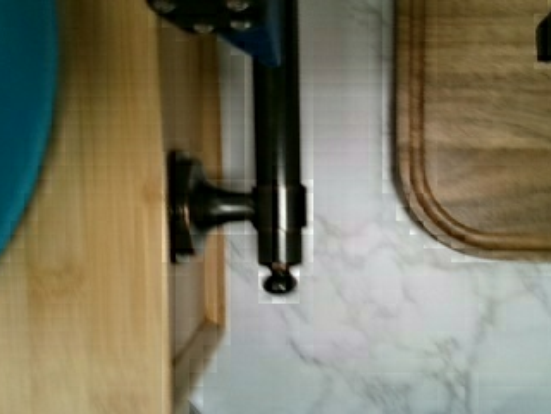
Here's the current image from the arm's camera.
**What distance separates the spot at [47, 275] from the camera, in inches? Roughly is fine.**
The depth is 8 in.

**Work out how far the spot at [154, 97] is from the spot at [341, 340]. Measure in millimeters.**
It comes to 198 mm.

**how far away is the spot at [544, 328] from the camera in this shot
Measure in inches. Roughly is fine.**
The camera is 12 in from the spot at [544, 328].

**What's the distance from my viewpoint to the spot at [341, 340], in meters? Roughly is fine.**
0.33 m, roughly.

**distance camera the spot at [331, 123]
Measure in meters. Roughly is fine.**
Estimated at 0.32 m.

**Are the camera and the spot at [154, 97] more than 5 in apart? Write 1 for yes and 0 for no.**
1

